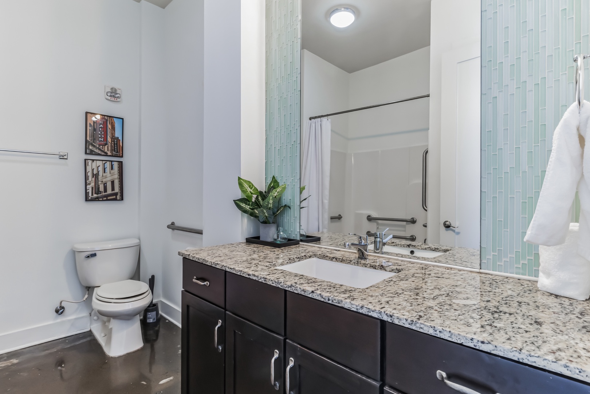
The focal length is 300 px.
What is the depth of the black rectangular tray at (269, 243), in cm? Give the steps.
Edge pixels: (245, 240), (298, 244)
Physical size ≈ 28.7 cm
Apparent size = √((298 − 245)² + (244 − 240)²) = 53 px
Depth = focal length × physical size ÷ apparent size = 300 × 28.7 ÷ 53 = 162.5 cm
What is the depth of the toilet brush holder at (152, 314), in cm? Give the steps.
Edge pixels: (151, 303), (151, 322)
Physical size ≈ 16.2 cm
Apparent size = 322 − 303 = 19 px
Depth = focal length × physical size ÷ apparent size = 300 × 16.2 ÷ 19 = 255.8 cm
